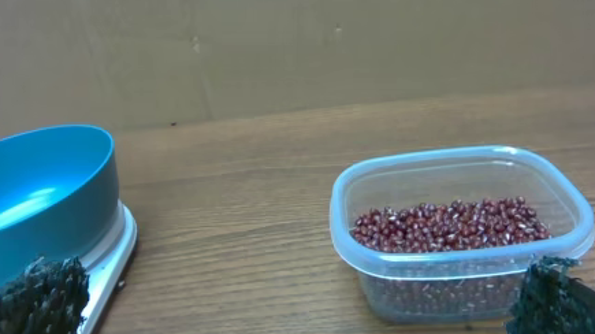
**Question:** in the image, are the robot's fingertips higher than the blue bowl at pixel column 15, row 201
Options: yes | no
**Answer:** no

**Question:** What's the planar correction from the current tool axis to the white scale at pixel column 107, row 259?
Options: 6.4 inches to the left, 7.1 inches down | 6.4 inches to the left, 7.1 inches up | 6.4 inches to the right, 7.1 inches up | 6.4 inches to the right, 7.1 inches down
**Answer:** 6.4 inches to the left, 7.1 inches down

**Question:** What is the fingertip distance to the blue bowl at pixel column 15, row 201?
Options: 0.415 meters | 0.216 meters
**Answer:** 0.415 meters

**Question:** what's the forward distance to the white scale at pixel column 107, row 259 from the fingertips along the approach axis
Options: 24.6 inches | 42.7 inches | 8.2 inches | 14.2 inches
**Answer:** 8.2 inches

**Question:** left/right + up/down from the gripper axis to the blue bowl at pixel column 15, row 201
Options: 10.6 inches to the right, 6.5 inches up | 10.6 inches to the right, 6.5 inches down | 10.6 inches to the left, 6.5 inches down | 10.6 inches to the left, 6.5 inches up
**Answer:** 10.6 inches to the left, 6.5 inches down

